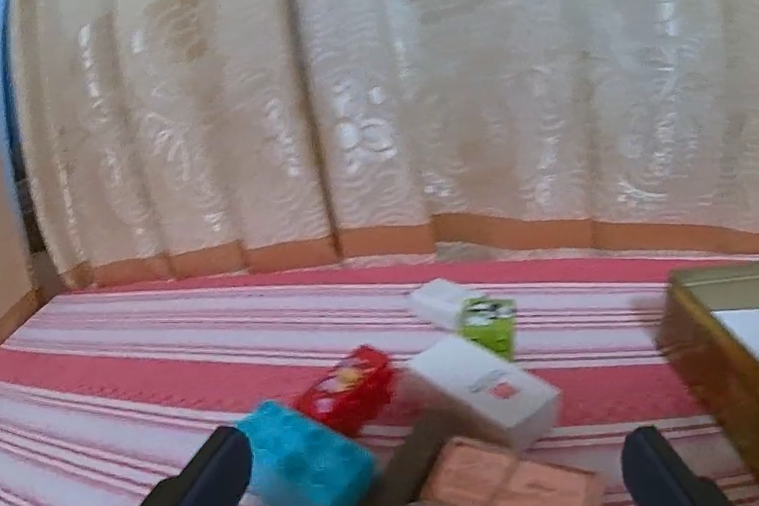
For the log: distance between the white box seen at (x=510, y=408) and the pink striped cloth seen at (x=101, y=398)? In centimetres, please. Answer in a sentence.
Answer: A straight line from the white box seen at (x=510, y=408) to the pink striped cloth seen at (x=101, y=398) would be 28.3 centimetres long.
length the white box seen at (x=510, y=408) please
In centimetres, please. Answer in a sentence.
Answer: Physically, the white box seen at (x=510, y=408) is about 8.3 centimetres in length.
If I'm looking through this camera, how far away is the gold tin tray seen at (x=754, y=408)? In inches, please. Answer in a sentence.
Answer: The camera sees the gold tin tray seen at (x=754, y=408) at a depth of 7.0 inches.
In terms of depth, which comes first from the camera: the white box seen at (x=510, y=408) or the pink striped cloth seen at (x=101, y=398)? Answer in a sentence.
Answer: In the depth comparison of the white box seen at (x=510, y=408) and the pink striped cloth seen at (x=101, y=398), the closer one is the white box.
